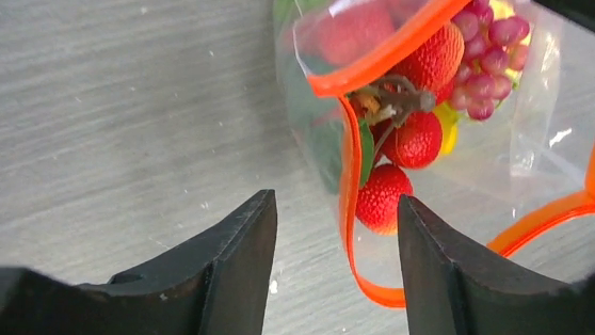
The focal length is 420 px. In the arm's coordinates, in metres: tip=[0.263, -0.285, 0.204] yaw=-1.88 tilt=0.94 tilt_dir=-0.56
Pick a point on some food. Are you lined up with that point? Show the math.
Food: at (387, 184)
Going straight down, the gripper lands at: (259, 177)
Error right in the picture ≈ 0.051 m
Error up in the picture ≈ 0.002 m
Picture right, in the arm's axes = (cos(yaw), sin(yaw)) = (cos(-1.88), sin(-1.88)) = (-0.304, -0.953)
Picture up, in the arm's axes = (-sin(yaw), cos(yaw)) = (0.953, -0.304)
Move = error right × picture right + error up × picture up = 0.051 × (-0.304, -0.953) + 0.002 × (0.953, -0.304) = (-0.014, -0.049) m
New position = tip + move = (0.263, -0.285) + (-0.014, -0.049) = (0.249, -0.334) m
Distance to move = √((-0.014)² + (-0.049)²) = 0.051 m
Lined up (within 0.02 m)? 0.051 ≥ 0.02, so no
